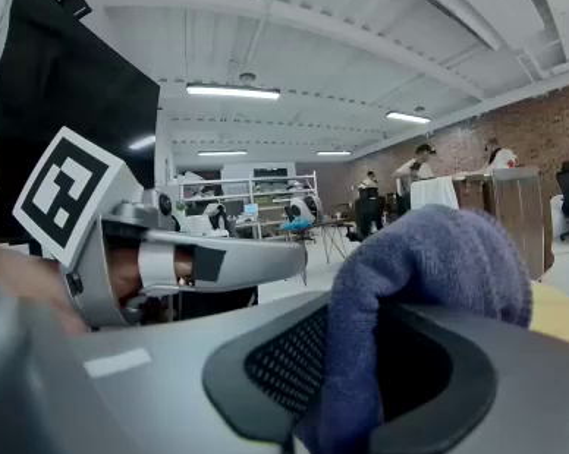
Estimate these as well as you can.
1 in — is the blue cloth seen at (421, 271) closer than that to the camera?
no
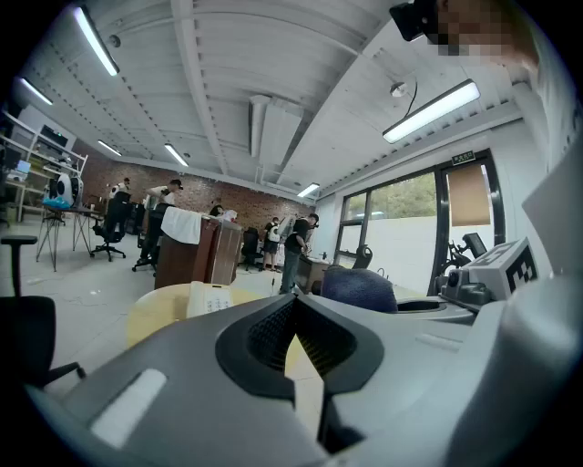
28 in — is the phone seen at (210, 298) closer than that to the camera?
yes
